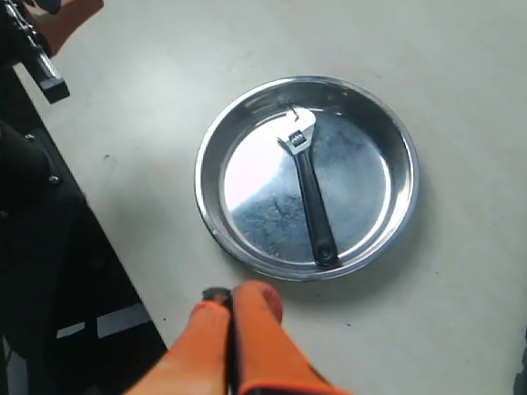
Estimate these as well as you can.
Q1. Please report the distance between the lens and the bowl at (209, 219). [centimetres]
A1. about 48.3 centimetres

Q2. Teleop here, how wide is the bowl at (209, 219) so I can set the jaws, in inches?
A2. about 9.4 inches

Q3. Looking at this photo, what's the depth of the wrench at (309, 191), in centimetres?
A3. about 48.9 centimetres

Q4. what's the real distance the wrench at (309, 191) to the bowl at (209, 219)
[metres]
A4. about 0.112 metres

